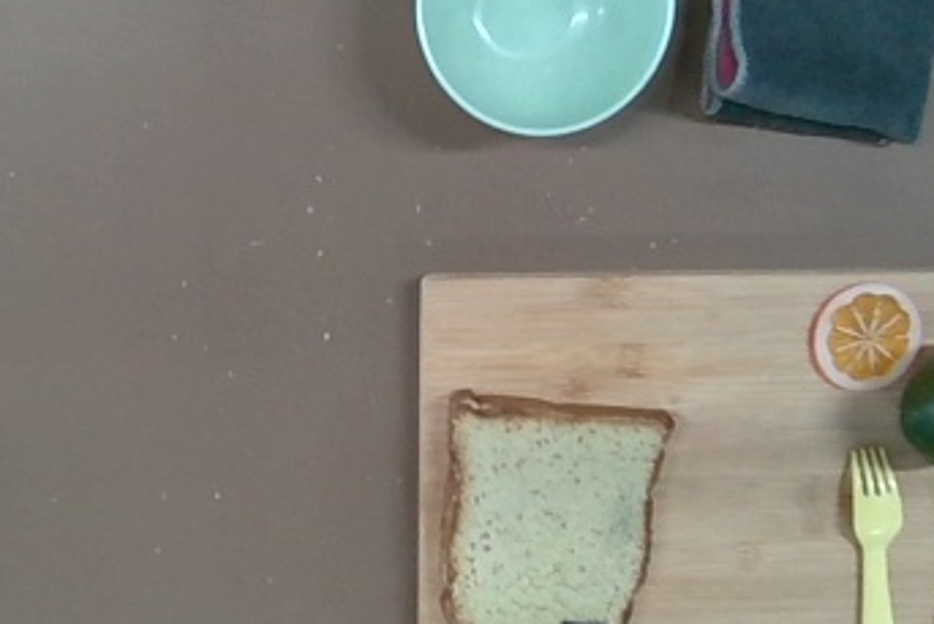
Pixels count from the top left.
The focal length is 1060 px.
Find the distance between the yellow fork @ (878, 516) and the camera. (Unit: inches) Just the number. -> 21.9
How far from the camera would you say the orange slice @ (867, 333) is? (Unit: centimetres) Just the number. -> 54.5
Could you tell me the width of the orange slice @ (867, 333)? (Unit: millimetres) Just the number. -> 57
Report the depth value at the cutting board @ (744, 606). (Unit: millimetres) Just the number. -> 578
